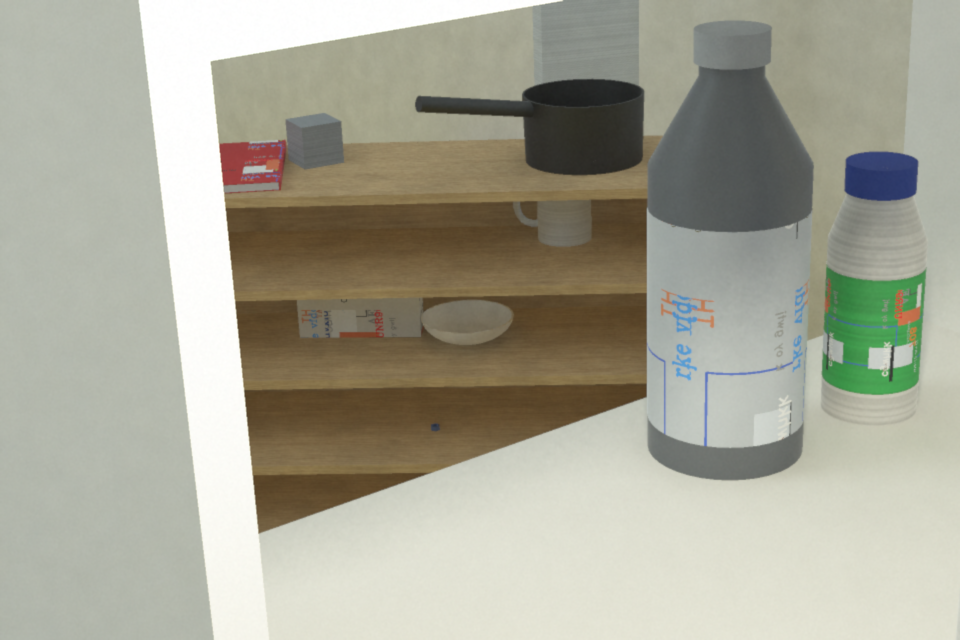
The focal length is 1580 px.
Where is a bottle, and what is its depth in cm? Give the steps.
Location: (728, 269)
Endpoints: (730, 21), (730, 480)
Apparent size = 480 - 21 = 459 px
Actual size ≈ 18.5 cm
Depth = focal length · actual size / apparent size = 1580 · 18.5 / 459 = 63.7 cm
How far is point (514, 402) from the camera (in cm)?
243.8
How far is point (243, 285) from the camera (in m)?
2.192
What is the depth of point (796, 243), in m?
0.622
